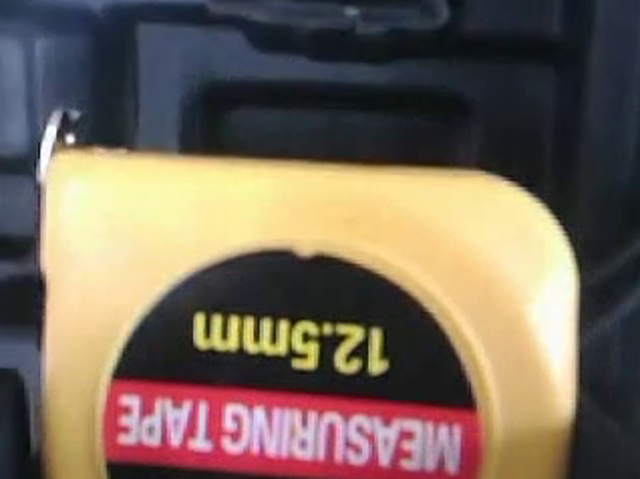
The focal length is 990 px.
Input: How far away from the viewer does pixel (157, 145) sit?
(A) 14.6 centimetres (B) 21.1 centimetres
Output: (A) 14.6 centimetres
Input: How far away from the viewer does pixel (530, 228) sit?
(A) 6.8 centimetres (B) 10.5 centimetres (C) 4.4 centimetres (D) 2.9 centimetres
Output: (B) 10.5 centimetres
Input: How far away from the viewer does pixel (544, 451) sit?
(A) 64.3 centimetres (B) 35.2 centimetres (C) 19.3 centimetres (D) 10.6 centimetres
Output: (D) 10.6 centimetres
